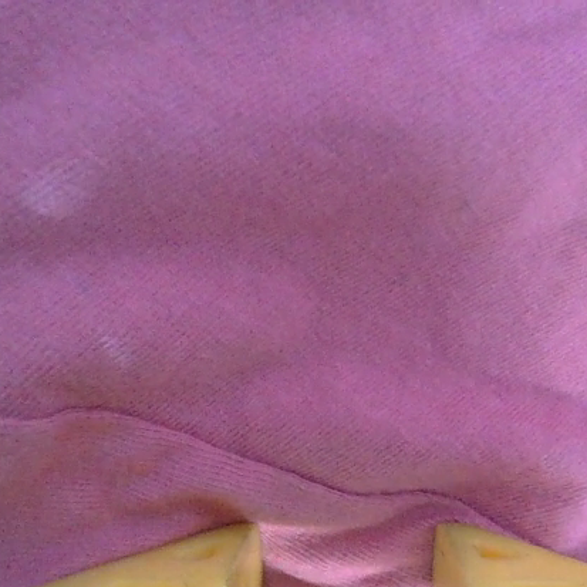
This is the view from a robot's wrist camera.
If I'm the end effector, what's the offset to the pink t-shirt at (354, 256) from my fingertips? right 1mm / up 43mm / forward 11mm
